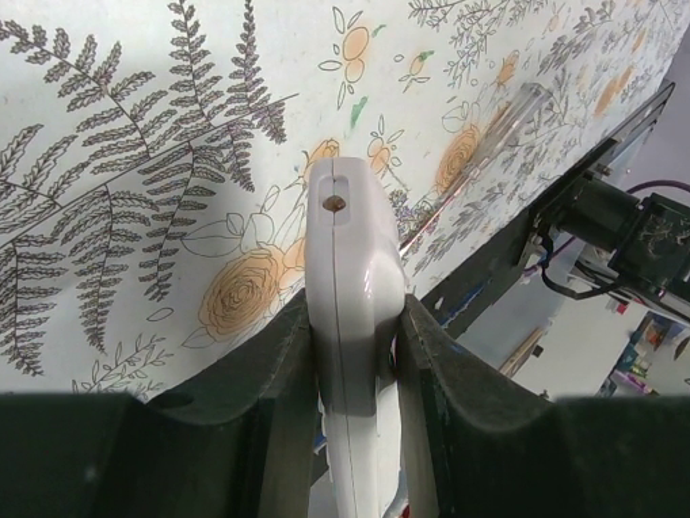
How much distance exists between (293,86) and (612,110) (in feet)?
1.467

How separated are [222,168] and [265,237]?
0.039 m

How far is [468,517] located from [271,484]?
0.026m

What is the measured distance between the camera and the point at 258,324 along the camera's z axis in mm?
222

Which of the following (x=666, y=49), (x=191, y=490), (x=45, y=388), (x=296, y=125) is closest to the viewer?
(x=191, y=490)

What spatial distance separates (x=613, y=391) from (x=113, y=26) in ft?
10.871

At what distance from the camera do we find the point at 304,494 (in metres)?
0.109

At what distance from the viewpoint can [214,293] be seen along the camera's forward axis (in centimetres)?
19.0

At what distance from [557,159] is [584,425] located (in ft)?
1.484

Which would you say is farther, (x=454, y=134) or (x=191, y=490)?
(x=454, y=134)

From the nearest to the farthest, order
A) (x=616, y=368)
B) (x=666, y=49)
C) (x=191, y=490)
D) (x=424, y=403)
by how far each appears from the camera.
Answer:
(x=191, y=490) → (x=424, y=403) → (x=666, y=49) → (x=616, y=368)

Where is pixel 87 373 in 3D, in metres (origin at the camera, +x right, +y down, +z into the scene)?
(-0.077, 0.034, 0.163)

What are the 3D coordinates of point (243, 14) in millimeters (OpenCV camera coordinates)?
(-26, -64, 137)

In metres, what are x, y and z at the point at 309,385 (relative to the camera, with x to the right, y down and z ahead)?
(-0.007, 0.027, 0.116)

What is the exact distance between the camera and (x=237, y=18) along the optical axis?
0.136m

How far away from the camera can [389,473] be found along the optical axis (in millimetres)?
166

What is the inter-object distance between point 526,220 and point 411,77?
0.293 m

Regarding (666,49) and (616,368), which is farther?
(616,368)

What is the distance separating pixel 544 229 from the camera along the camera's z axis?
19.59 inches

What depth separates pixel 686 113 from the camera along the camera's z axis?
0.679 meters

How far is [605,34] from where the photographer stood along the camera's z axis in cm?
36.9

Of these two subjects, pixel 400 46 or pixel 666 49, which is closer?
pixel 400 46

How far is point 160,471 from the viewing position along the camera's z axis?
0.043m
